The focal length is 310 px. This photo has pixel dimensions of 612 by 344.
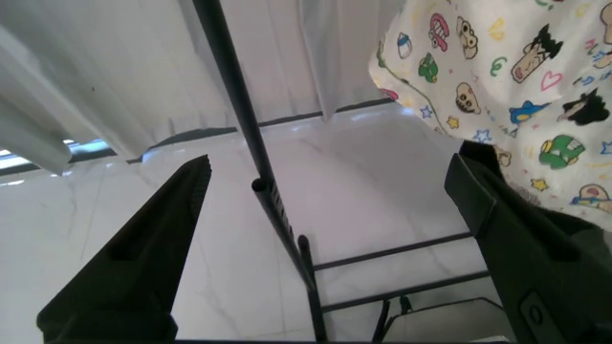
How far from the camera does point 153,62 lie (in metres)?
1.164

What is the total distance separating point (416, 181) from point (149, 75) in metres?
1.157

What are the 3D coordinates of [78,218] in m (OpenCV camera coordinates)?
(-0.990, 0.198, 1.342)

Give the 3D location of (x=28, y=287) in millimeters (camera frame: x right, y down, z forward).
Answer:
(-1090, 449, 1204)

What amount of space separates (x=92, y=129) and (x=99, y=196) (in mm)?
327

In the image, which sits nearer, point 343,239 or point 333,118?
point 343,239

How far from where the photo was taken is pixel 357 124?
1.473 m

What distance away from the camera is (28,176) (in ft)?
4.832

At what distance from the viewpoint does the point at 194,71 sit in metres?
1.214

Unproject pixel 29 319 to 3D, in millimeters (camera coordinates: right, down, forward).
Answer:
(-1022, 543, 1134)

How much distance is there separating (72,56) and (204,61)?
1.455 ft

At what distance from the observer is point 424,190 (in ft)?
4.186

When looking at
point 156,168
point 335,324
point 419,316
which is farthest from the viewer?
point 156,168

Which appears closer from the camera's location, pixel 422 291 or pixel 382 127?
pixel 422 291

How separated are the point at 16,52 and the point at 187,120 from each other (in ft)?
2.068

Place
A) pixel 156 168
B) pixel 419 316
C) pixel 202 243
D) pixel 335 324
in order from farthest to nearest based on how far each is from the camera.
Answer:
pixel 156 168 > pixel 202 243 > pixel 335 324 > pixel 419 316

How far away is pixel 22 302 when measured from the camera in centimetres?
117.5

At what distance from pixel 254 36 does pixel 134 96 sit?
56.6cm

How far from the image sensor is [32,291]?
3.909 feet

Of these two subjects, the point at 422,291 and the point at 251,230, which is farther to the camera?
the point at 251,230

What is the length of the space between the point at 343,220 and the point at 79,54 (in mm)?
1136

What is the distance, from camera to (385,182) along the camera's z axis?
1311 mm

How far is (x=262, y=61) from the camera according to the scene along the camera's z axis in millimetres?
1262
